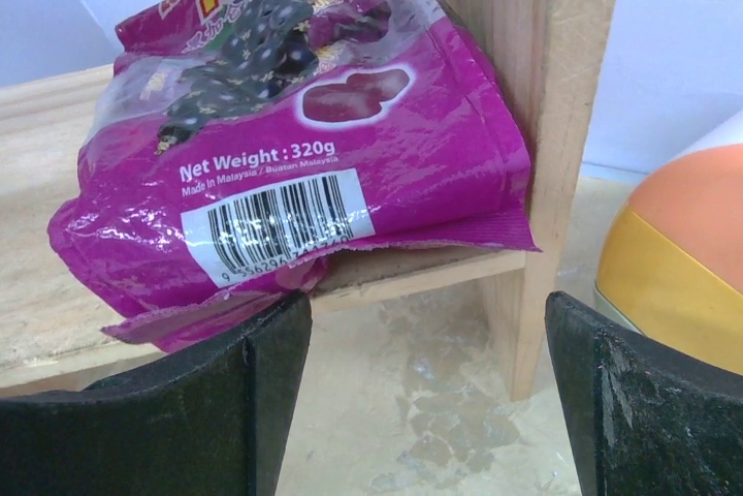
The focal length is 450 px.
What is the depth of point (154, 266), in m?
0.112
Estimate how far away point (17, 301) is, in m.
0.178
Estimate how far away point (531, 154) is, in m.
0.127
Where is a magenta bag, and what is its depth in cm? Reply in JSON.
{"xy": [303, 134], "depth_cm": 11.7}
